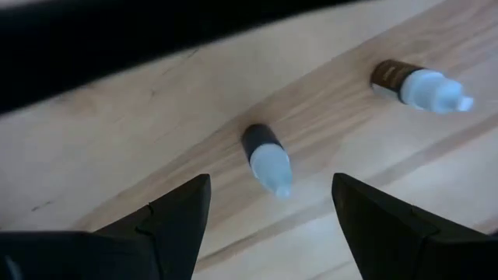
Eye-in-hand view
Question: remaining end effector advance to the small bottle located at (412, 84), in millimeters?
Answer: About 23 millimeters

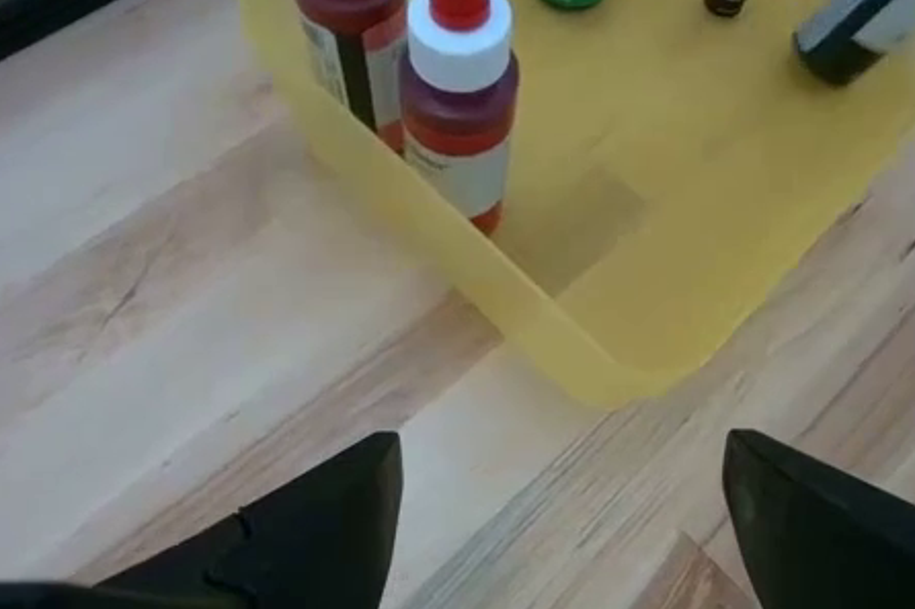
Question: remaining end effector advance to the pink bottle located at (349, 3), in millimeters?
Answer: About 113 millimeters

